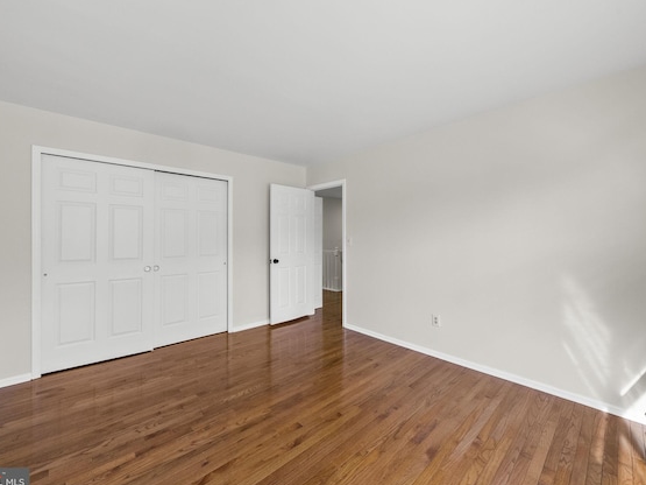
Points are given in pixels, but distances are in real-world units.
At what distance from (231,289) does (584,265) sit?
3.67 meters

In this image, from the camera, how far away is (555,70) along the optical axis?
201 cm

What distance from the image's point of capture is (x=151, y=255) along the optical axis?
319 centimetres

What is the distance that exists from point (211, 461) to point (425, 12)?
273 cm

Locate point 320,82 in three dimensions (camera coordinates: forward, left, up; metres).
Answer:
(2.14, 0.02, 1.21)

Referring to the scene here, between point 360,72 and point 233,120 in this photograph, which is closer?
point 360,72

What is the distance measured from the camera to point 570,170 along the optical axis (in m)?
2.20

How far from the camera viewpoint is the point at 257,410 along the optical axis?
205cm

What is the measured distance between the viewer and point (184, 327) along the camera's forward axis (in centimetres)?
345

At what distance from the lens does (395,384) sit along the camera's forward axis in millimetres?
2449

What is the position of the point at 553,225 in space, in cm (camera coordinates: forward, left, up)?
(228, -187, 13)

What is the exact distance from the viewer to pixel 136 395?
2250mm

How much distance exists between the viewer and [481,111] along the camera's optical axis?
8.70 ft

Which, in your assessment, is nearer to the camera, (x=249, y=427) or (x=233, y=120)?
(x=249, y=427)

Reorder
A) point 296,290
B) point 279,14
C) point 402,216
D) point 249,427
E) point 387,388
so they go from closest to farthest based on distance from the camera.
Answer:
point 279,14
point 249,427
point 387,388
point 402,216
point 296,290

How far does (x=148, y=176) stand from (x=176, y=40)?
74.3 inches

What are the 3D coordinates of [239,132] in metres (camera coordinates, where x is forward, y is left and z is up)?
(3.11, 0.93, 1.21)

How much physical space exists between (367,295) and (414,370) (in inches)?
46.6

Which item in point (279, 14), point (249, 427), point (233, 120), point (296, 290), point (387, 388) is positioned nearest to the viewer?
point (279, 14)

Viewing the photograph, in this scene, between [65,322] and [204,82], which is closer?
[204,82]

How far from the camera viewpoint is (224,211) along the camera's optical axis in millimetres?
3777

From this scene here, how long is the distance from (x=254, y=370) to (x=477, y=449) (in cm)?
188

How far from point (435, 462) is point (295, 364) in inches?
60.0
